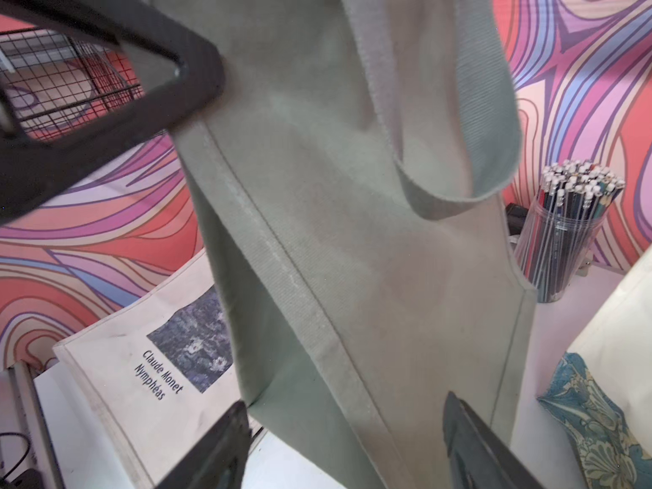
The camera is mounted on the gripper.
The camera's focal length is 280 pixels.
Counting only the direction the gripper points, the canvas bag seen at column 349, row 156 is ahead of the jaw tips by 0.08 m.
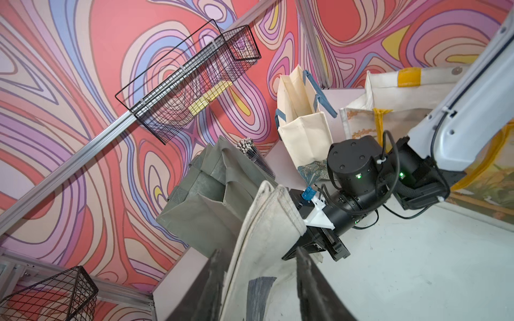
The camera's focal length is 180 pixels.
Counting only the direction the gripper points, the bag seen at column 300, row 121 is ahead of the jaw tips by 0.38 m.
